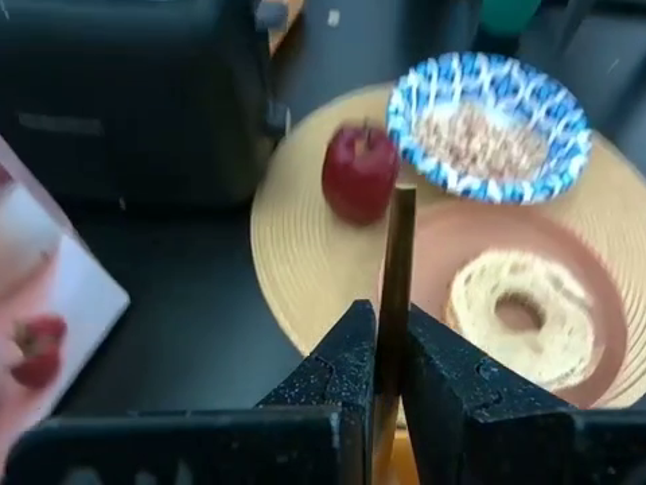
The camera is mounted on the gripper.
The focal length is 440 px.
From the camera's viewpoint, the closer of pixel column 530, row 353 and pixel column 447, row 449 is pixel column 447, row 449.
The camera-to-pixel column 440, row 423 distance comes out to 6.7 centimeters.
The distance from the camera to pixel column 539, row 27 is 55.0 centimeters.
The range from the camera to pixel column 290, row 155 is 41.9 centimeters.
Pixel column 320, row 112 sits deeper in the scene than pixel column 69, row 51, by 19.5 centimeters.
